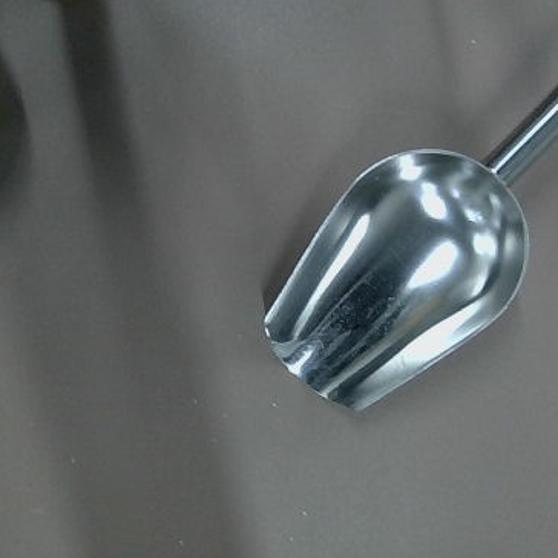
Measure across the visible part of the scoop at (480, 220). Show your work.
Real size ≈ 7.7 cm
Edges: (432, 149), (521, 280)
Apparent size = √((521 − 432)² + (280 − 149)²) = 158 px
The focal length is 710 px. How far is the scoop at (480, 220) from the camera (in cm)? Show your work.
Distance = focal length × real size ÷ apparent size = 710 × 7.7 ÷ 158 = 34.6 cm
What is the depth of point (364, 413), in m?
0.389
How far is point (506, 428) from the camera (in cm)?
39.0
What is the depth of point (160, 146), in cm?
38.2
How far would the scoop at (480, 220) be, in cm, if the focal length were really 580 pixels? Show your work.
Distance = focal length × real size ÷ apparent size = 580 × 7.7 ÷ 158 = 28.3 cm
